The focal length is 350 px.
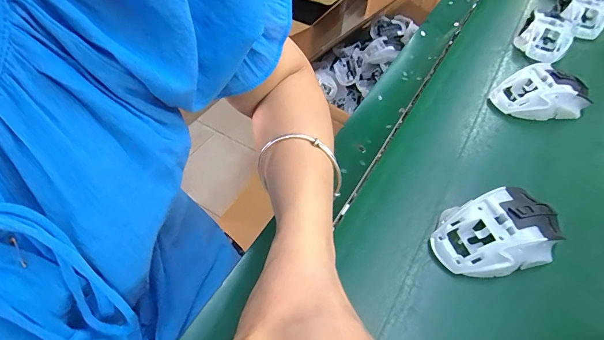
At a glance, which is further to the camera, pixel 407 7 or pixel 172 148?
pixel 407 7

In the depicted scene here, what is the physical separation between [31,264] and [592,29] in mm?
717

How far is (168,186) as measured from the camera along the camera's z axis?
231mm

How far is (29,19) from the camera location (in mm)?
143

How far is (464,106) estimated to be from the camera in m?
0.419

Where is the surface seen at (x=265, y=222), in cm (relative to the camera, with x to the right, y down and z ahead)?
(-10.2, 14.6, 96.9)

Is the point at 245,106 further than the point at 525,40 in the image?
No

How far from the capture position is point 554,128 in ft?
1.317

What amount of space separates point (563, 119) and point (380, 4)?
2.495 ft

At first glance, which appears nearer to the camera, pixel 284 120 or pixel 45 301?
pixel 45 301

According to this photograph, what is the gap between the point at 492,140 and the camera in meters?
0.386

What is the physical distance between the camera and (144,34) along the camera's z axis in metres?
0.182

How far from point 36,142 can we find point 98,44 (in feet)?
0.174

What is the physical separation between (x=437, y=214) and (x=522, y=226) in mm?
70

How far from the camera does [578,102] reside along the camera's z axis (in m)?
0.394

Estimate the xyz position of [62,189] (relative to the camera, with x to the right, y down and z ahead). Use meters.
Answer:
(-0.118, 0.010, 0.171)

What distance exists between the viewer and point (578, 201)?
0.402 m

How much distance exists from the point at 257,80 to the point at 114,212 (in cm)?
13.7

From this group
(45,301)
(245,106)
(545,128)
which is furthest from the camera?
(545,128)

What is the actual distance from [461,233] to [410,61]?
26.5 cm

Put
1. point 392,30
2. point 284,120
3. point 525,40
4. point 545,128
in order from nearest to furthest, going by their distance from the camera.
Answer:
point 284,120, point 545,128, point 525,40, point 392,30

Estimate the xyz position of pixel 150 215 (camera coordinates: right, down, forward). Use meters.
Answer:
(-0.096, 0.029, 0.219)

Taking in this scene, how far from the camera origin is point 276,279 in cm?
16.9
